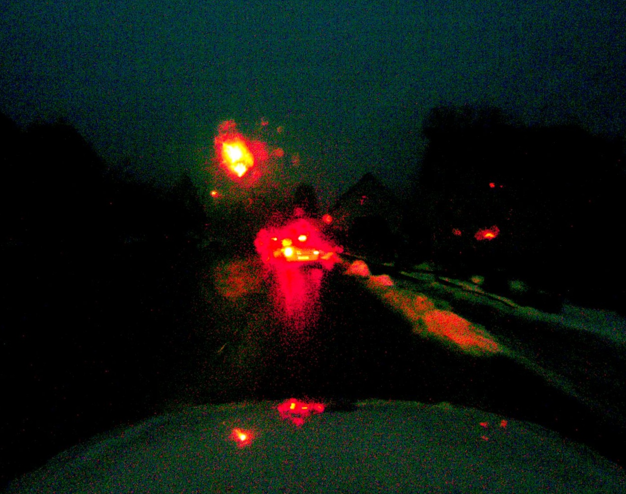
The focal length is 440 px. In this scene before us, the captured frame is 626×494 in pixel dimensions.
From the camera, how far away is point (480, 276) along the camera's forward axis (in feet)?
38.1

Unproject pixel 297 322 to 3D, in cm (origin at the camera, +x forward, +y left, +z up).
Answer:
(786, 28, -131)

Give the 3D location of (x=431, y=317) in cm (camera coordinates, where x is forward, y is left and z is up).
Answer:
(684, -183, -107)

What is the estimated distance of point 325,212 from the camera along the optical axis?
39.8 meters

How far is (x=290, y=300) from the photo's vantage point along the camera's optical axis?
402 inches

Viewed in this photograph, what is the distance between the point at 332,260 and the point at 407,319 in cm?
1612

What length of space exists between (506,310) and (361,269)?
875 centimetres

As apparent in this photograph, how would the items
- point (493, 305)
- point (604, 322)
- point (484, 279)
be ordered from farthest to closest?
1. point (484, 279)
2. point (493, 305)
3. point (604, 322)

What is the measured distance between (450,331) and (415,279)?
8.87 meters

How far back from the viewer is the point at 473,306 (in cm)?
903

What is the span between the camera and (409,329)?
7249 millimetres

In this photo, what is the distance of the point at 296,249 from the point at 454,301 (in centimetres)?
1095

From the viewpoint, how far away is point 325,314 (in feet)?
27.5

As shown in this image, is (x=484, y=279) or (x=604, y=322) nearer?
(x=604, y=322)

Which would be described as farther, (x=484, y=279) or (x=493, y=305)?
(x=484, y=279)

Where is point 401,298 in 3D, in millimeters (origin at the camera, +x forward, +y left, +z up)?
(9124, -1825, -1047)

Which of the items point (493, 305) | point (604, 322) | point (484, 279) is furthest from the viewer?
point (484, 279)

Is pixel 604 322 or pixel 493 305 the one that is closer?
pixel 604 322

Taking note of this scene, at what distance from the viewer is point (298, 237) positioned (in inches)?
808

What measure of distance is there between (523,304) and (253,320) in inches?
205

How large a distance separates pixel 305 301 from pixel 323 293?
148 centimetres

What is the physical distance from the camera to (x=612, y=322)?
25.3 feet

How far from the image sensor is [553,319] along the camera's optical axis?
24.2ft
